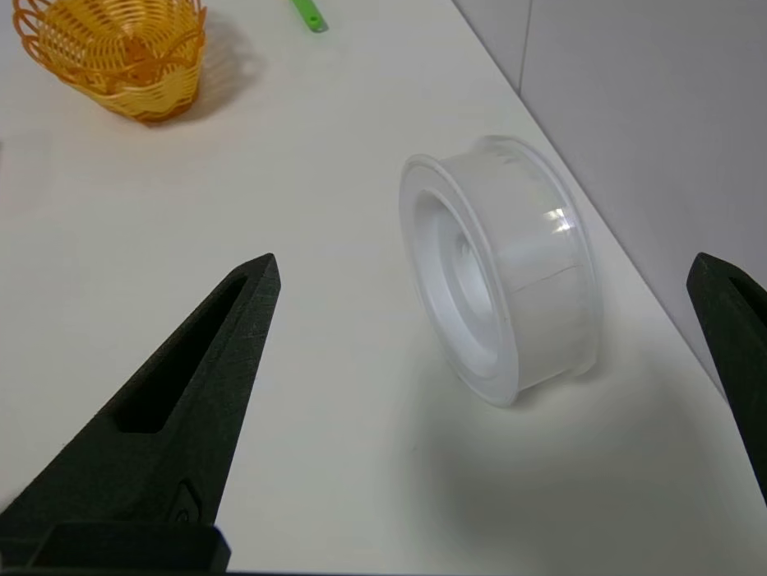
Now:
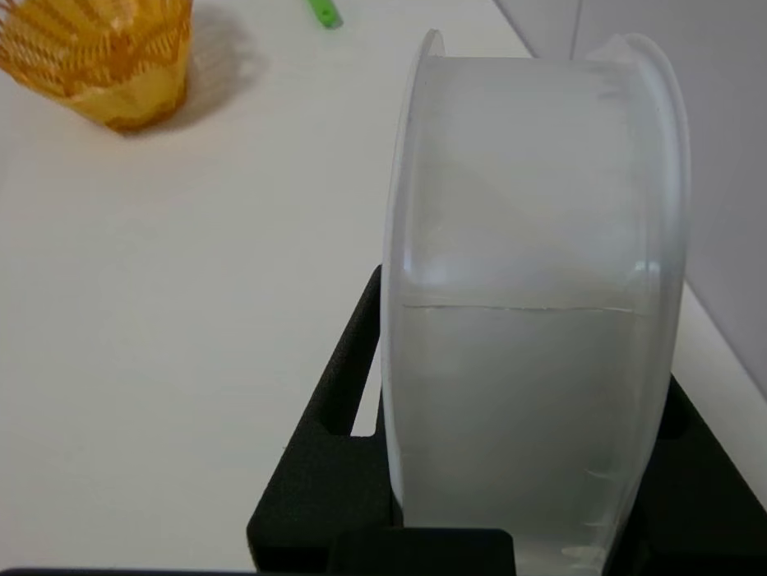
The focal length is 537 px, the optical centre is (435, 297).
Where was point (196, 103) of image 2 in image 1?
[207, 98]
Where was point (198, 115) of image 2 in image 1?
[211, 109]
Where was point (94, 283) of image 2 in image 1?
[142, 250]
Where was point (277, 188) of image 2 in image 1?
[286, 171]
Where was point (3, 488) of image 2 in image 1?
[96, 405]
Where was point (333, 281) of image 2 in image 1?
[340, 247]
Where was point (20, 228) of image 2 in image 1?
[70, 206]
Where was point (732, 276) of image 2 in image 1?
[653, 235]
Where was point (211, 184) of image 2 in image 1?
[229, 169]
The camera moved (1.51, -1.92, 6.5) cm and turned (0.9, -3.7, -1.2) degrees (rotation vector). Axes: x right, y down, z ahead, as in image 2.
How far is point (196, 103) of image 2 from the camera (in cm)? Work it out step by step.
Match in image 1: (207, 98)
Lens distortion: small
Corrected for the turn = (207, 98) rotated by (-0.9, 3.7, 1.2) degrees = (252, 108)
Shift in x = 252 - 196 = 56 px
Pixels from centre = 252 - 435 = -183 px
Depth = (focal length × move right - pixels from centre × move ahead) / shift = (537 × 1.51 - (-183) × 6.5) / 56 = (810.87 - (-1189.5)) / 56 = 2000.37 / 56 = 35.7 cm
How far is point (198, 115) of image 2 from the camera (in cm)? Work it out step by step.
Match in image 1: (211, 109)
Lens distortion: small
Corrected for the turn = (211, 109) rotated by (-0.9, 3.7, 1.2) degrees = (255, 119)
Shift in x = 255 - 198 = 57 px
Pixels from centre = 255 - 435 = -180 px
Depth = (focal length × move right - pixels from centre × move ahead) / shift = (537 × 1.51 - (-180) × 6.5) / 57 = (810.87 - (-1170)) / 57 = 1980.87 / 57 = 34.8 cm
